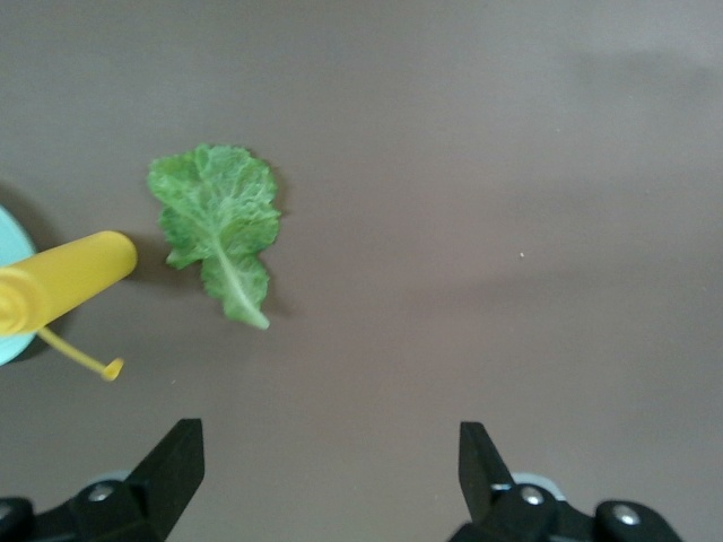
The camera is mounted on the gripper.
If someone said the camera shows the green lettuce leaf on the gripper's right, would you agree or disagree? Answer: Disagree.
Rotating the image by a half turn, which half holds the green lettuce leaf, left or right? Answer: Right.
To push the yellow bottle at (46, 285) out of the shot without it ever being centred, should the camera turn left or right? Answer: Right.
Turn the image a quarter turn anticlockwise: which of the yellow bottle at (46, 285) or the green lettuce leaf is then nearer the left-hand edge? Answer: The green lettuce leaf.
